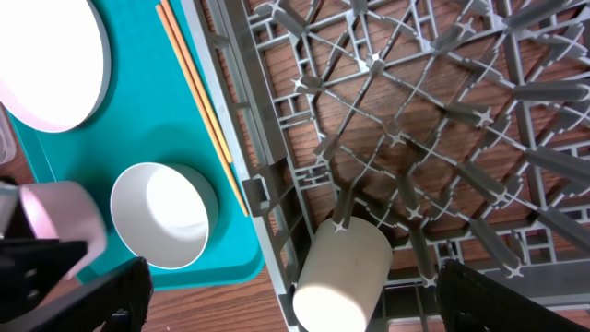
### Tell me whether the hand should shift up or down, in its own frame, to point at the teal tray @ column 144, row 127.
Down

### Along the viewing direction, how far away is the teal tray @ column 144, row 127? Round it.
35 cm

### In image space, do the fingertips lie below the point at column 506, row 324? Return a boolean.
False

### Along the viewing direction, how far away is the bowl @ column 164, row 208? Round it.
36 cm

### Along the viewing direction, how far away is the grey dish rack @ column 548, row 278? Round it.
25 cm

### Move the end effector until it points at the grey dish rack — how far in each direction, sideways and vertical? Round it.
21 cm to the right; 12 cm down

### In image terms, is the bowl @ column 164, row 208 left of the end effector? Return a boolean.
True

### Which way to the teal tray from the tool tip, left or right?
Left

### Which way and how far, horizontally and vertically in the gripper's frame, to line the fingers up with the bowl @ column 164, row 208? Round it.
16 cm to the left; 13 cm down

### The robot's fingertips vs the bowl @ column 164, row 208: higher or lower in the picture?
Lower

